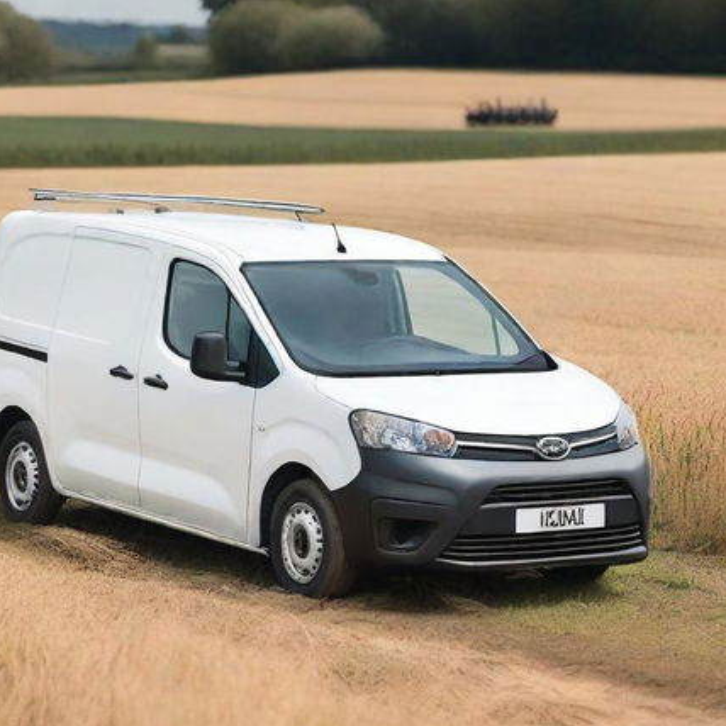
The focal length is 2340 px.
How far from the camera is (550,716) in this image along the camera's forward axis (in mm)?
8058

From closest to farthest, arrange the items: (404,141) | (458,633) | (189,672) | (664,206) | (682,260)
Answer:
(189,672) < (458,633) < (682,260) < (664,206) < (404,141)

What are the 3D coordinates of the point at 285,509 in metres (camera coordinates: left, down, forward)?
(0.36, 0.68, 10.78)

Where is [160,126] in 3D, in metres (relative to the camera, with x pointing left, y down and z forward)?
(6.80, -7.94, 78.26)

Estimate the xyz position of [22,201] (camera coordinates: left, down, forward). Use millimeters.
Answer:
(6972, -3320, 47766)

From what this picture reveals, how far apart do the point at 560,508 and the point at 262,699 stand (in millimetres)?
4400

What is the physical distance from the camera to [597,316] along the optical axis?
2603 centimetres

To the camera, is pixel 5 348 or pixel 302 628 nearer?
pixel 302 628

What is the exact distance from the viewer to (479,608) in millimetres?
10555

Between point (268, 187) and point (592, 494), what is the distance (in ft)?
131

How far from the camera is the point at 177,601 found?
32.2 ft

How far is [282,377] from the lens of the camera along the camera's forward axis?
35.7ft

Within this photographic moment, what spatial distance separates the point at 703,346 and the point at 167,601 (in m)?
13.5

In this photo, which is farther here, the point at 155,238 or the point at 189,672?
the point at 155,238

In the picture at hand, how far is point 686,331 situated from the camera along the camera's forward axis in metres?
24.6

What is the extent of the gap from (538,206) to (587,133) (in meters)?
28.7

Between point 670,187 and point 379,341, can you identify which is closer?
point 379,341

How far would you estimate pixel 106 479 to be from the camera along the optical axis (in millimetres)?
12090

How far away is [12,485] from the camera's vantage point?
13.0 meters

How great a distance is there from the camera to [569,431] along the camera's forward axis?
34.6 feet

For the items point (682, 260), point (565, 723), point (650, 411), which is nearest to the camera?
point (565, 723)

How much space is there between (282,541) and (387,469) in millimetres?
773

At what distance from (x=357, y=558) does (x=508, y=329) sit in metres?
2.07
